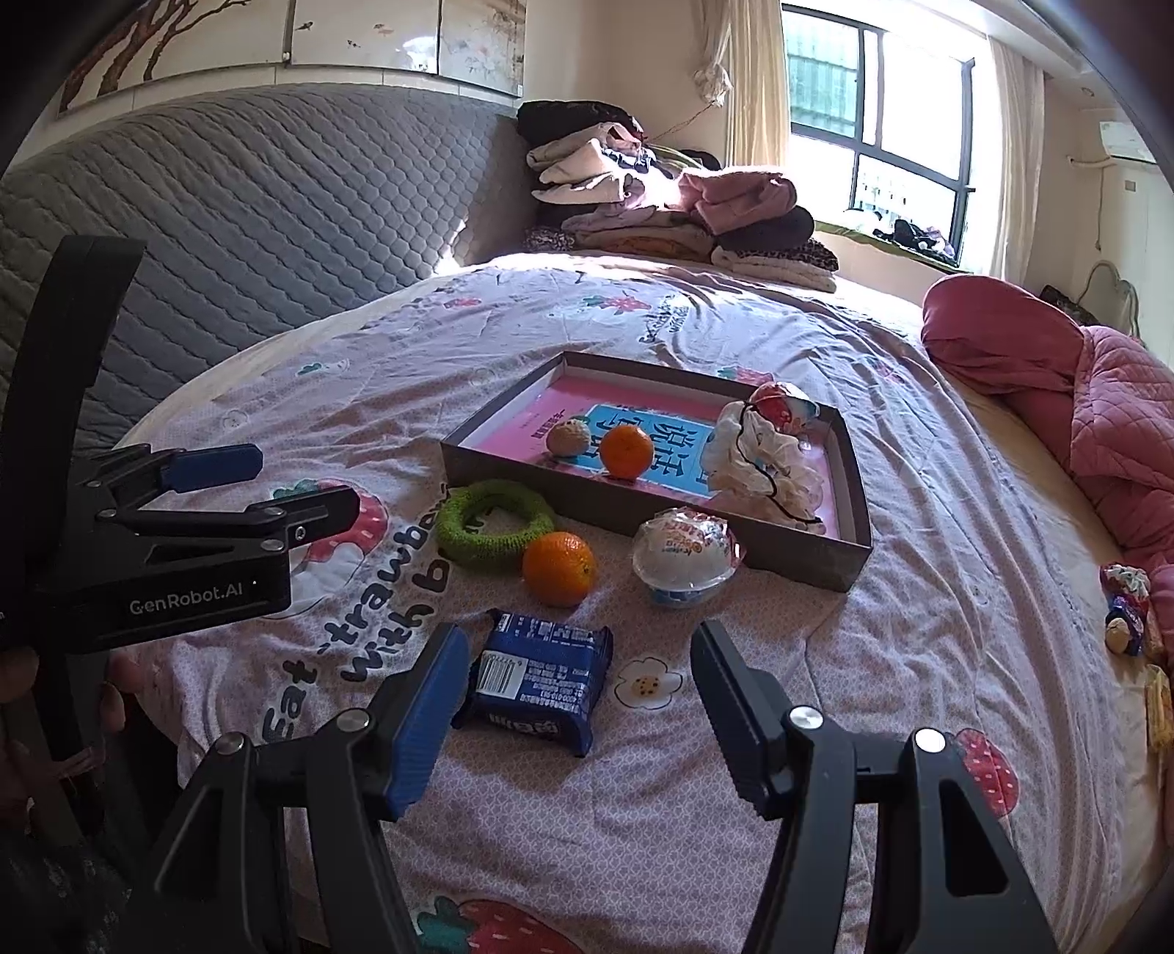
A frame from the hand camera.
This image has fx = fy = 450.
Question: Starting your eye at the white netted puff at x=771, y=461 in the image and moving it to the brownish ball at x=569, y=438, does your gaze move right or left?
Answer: Left.

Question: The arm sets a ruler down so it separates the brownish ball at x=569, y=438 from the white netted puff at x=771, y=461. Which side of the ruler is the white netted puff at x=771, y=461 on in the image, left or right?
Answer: Right.

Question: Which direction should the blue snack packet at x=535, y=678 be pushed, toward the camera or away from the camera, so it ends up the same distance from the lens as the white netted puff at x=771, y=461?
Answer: Away from the camera.

